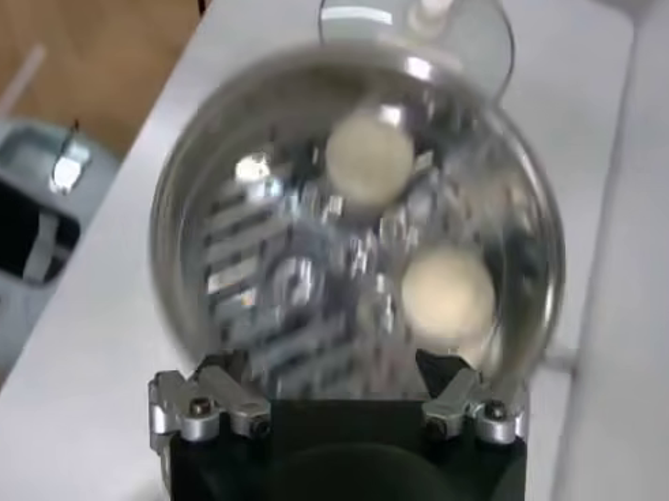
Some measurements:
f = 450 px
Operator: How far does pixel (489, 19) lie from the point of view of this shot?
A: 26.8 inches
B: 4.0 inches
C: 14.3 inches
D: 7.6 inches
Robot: A: 26.8 inches
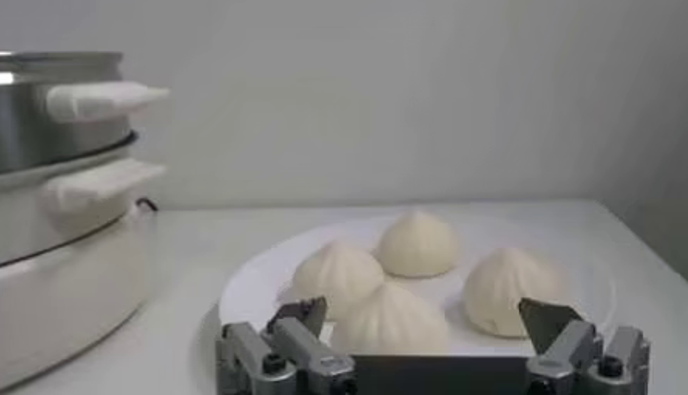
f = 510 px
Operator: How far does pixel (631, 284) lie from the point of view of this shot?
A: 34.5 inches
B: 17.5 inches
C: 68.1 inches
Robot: B: 17.5 inches
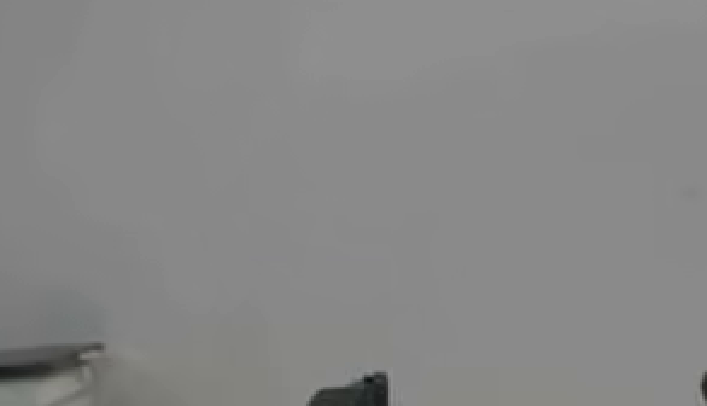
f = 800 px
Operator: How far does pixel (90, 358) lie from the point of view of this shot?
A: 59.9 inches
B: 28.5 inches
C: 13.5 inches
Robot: B: 28.5 inches
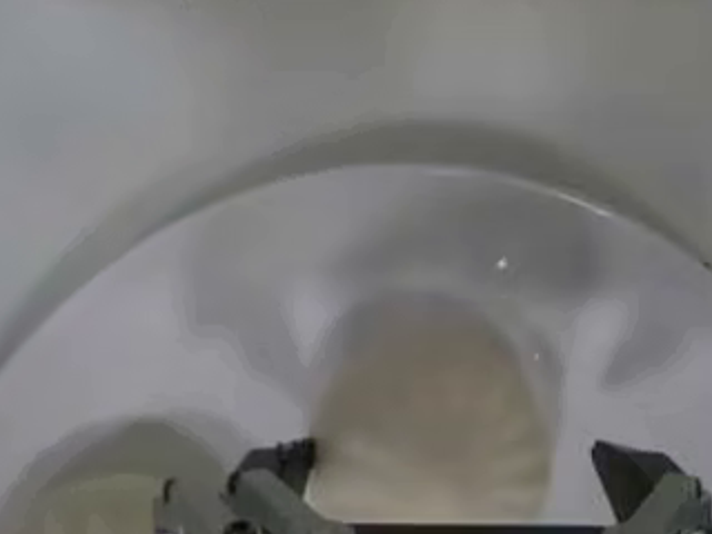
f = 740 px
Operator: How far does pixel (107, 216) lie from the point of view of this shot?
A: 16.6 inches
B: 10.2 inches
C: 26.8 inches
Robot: B: 10.2 inches
